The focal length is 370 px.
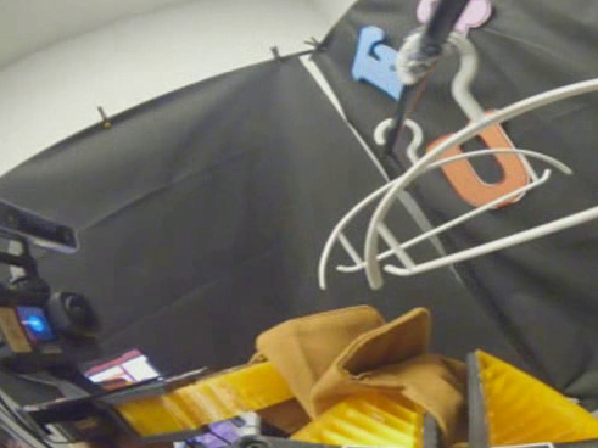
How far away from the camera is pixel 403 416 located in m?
0.09

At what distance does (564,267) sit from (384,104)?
66.9 centimetres

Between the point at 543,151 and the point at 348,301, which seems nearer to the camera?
the point at 543,151

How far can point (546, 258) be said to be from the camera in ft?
2.47

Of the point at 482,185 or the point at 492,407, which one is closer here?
the point at 492,407

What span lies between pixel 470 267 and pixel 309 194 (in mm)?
532

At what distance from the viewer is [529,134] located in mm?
684

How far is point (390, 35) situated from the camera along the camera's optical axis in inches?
32.32

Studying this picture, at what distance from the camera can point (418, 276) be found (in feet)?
3.19

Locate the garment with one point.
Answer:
[361,353]

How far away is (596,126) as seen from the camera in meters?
0.57

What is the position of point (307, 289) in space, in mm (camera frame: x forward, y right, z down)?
(1227, 23, 243)

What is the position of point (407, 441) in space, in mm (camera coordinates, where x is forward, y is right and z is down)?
(81, 23, 67)

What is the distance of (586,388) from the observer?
79.5 cm

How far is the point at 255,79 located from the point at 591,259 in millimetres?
1163

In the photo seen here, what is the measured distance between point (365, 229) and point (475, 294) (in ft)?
1.20

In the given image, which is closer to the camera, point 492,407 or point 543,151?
point 492,407

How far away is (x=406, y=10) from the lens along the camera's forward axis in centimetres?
76.5
